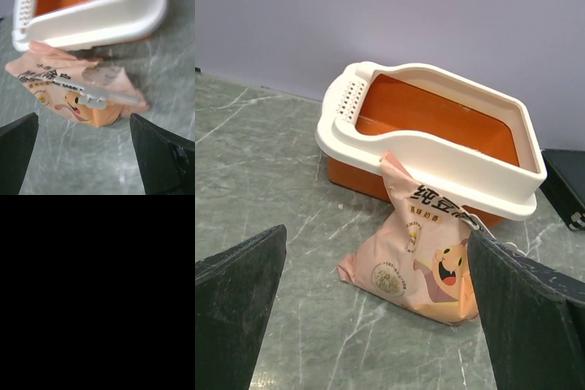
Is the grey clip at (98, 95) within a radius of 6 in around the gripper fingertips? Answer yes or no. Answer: yes
